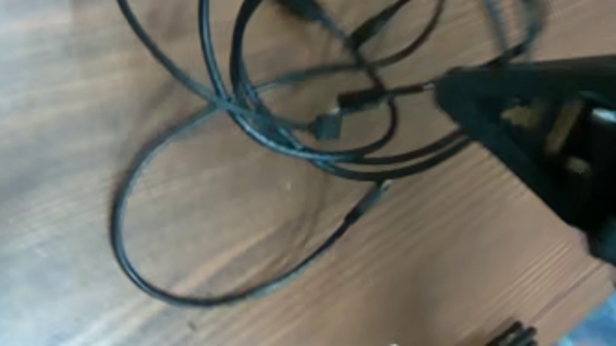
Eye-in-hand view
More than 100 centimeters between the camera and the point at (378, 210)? No
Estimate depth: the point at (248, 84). 35.8 centimeters
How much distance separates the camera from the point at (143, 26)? 31.2 centimeters
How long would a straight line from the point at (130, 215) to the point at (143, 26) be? 10.2 centimeters
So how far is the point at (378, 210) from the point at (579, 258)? 30.1 centimeters
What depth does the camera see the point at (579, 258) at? 63.6 centimeters
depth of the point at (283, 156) 38.3 centimeters
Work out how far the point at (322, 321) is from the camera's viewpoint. 42.8 centimeters
